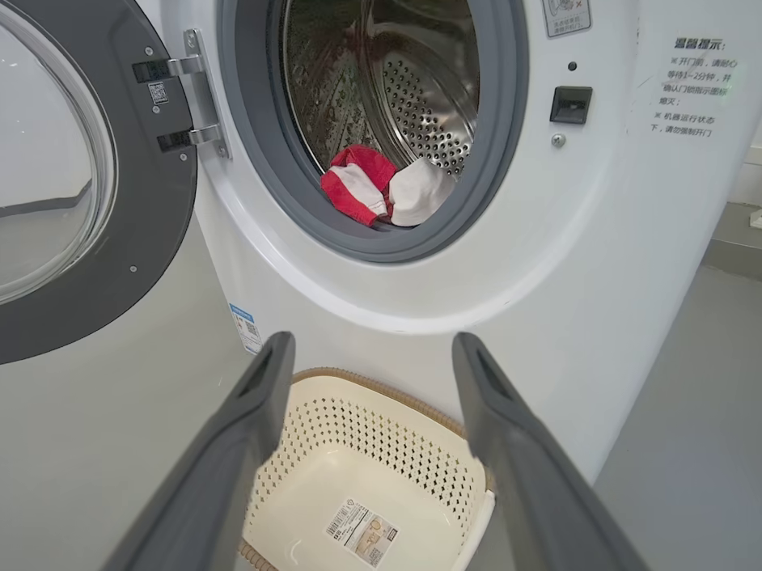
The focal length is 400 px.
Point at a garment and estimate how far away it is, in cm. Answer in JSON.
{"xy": [423, 183], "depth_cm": 42.3}
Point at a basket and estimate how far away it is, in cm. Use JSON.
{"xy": [373, 496], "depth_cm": 51.9}
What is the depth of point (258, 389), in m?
0.08
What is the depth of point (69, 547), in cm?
50.5
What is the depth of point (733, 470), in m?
0.50
